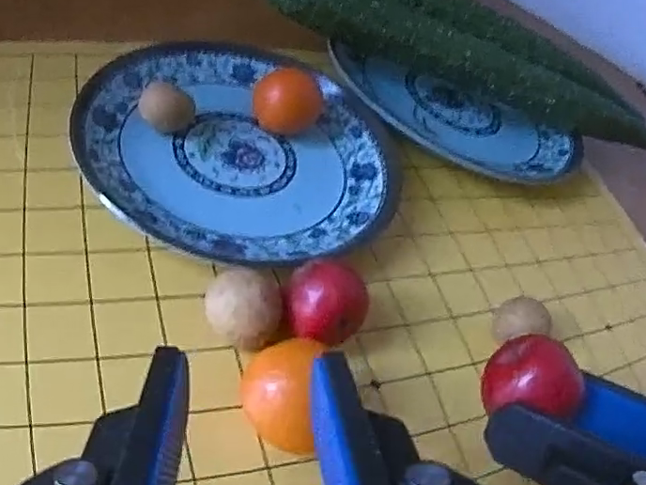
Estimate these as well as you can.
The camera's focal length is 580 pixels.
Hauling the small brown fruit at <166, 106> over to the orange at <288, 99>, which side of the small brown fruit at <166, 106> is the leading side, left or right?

right

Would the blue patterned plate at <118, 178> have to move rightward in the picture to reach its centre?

yes

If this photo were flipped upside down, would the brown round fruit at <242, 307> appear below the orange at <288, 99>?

no

